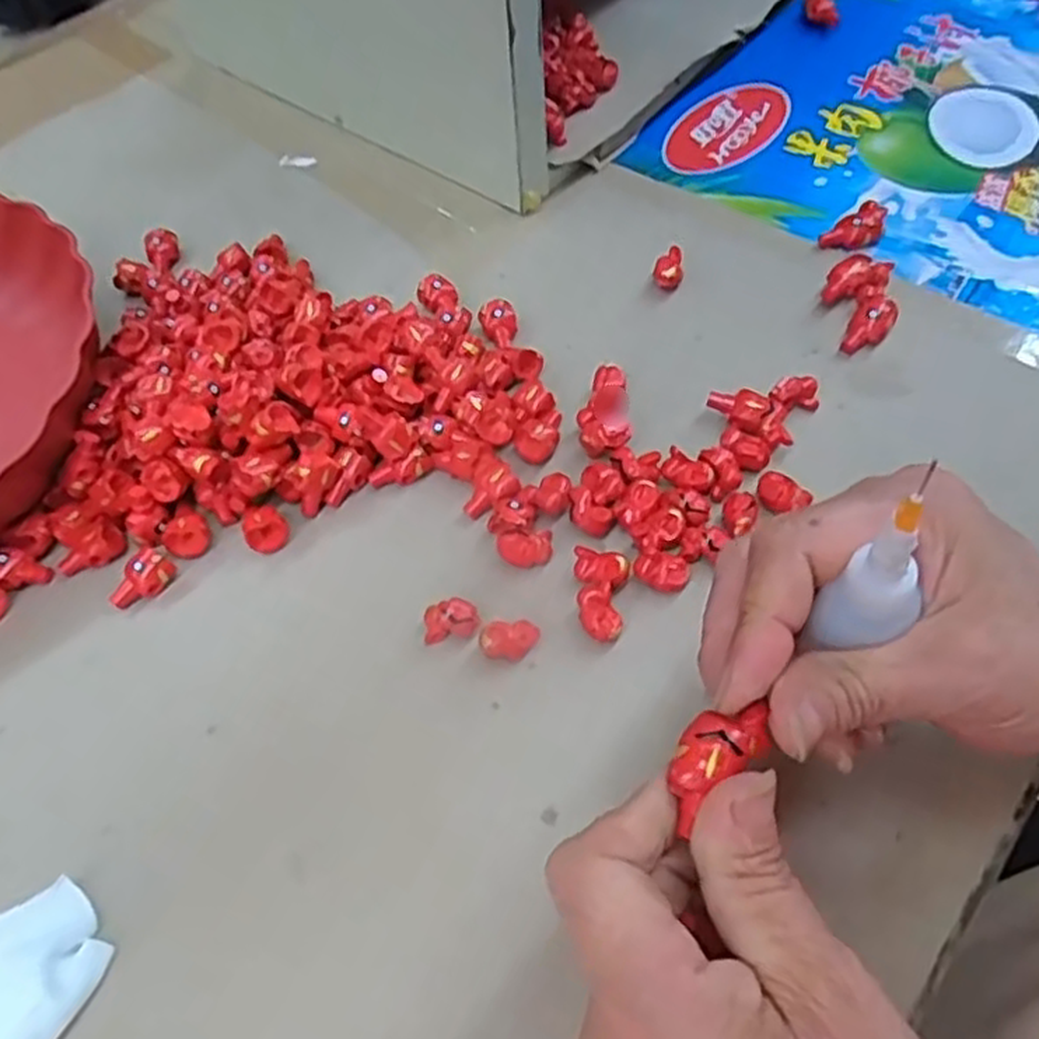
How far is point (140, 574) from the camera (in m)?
0.322
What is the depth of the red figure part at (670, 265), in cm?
40.6
